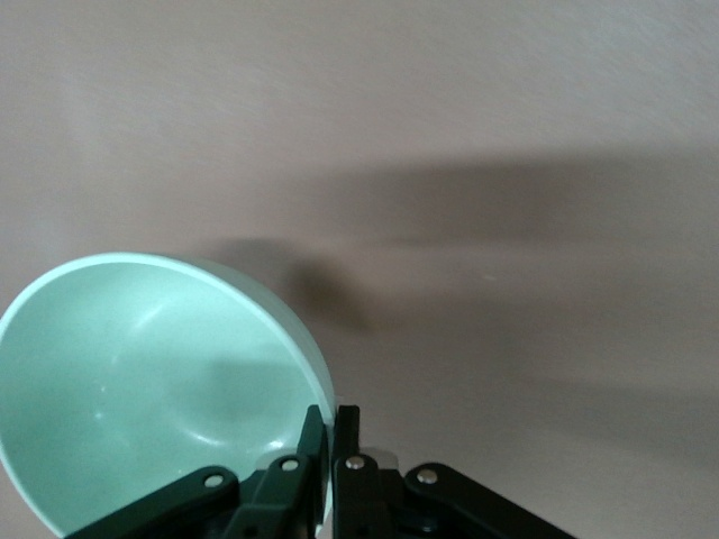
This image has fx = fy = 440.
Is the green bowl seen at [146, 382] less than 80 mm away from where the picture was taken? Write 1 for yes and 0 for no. 0
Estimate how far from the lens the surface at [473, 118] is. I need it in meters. 0.154 m
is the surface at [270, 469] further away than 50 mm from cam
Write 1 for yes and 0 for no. 1
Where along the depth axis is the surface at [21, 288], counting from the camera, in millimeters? 322 mm
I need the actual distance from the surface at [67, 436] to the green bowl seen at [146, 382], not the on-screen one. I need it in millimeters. 31 mm
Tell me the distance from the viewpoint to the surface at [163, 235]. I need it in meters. 0.243 m
